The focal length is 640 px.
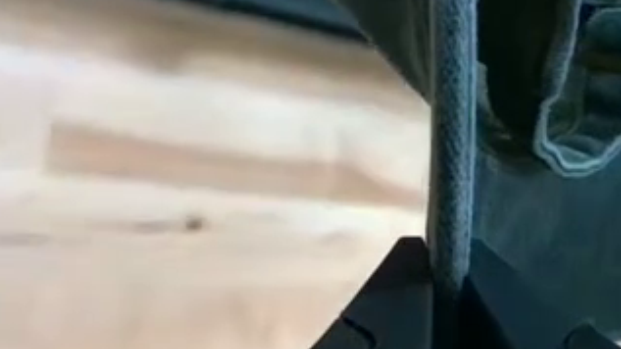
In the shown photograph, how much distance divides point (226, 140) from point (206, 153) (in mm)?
13

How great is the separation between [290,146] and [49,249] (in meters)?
0.124

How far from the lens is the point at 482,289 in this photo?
8.1cm

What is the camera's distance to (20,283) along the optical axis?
0.880 ft

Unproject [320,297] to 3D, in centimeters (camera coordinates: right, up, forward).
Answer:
(0.6, -6.2, 32.3)

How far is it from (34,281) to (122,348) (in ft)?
0.147

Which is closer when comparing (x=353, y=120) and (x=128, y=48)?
(x=128, y=48)

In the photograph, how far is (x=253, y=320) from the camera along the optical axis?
1.003ft

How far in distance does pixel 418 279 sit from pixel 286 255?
23.8cm

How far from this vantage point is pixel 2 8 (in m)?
0.290

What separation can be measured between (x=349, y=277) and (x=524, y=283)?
9.99 inches

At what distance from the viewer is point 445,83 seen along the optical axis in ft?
0.266

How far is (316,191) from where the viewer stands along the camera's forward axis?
33.8cm

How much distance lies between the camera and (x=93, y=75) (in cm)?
30.2

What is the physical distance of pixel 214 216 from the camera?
31.0cm

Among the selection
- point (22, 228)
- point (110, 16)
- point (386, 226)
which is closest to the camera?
point (22, 228)

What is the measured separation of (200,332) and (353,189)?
0.111m

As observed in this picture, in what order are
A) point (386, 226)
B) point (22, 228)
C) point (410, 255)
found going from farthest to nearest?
1. point (386, 226)
2. point (22, 228)
3. point (410, 255)

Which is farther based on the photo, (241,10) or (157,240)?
(241,10)

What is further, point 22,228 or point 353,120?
point 353,120

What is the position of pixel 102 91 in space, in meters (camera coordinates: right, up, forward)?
(-0.094, 0.038, 0.302)

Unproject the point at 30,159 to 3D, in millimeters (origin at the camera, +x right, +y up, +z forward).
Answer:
(-117, 6, 282)

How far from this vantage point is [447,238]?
84 millimetres
